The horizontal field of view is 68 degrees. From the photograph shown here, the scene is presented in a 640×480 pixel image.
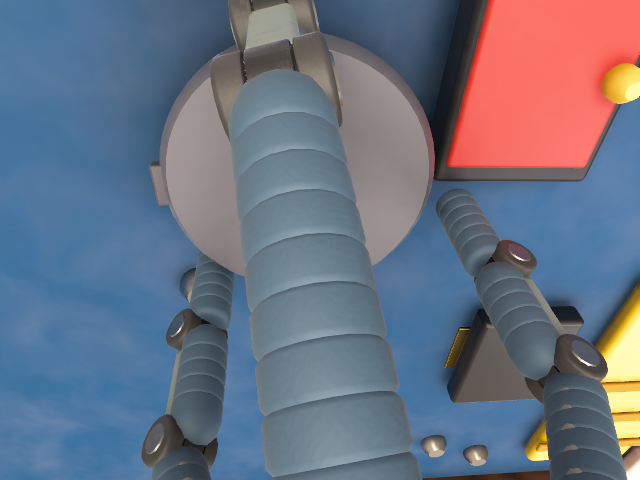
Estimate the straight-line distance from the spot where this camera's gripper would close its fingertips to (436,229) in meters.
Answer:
0.081

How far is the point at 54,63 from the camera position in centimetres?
16.6

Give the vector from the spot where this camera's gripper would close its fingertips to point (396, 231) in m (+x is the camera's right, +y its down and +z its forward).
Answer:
(0.029, 0.018, 0.005)

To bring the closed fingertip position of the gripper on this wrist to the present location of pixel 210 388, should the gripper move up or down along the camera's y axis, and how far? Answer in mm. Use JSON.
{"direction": "down", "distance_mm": 68}

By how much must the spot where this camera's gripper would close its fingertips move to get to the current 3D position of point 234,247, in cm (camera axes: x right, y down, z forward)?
(-3.3, 2.4, 0.4)

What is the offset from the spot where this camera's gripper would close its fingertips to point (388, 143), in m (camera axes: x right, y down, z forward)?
(0.023, -0.011, -0.015)

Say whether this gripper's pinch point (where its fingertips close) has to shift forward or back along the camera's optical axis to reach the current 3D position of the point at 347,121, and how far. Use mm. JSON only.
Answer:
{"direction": "back", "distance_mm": 20}

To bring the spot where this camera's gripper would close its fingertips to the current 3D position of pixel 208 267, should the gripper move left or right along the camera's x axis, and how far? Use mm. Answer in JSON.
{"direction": "left", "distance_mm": 44}

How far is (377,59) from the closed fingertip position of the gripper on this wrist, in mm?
47

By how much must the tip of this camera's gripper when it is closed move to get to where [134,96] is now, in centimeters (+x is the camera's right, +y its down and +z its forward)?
(-7.0, -3.2, 0.1)

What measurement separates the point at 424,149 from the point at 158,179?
93mm

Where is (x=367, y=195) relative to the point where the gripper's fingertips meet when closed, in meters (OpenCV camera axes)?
(0.017, 0.005, -0.004)

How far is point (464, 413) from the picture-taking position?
1.144ft

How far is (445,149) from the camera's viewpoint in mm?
177

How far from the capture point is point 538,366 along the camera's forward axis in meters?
0.132

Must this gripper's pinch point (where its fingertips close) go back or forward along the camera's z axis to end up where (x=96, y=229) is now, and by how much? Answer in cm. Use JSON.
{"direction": "forward", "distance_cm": 3.8}

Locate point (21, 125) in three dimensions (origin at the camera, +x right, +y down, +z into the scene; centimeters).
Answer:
(-11.3, -4.4, 17.9)

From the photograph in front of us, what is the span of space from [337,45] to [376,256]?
7.9 cm

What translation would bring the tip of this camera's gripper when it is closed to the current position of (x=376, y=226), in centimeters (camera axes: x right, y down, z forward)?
(2.1, 1.6, 0.3)

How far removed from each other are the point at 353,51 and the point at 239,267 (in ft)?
0.294
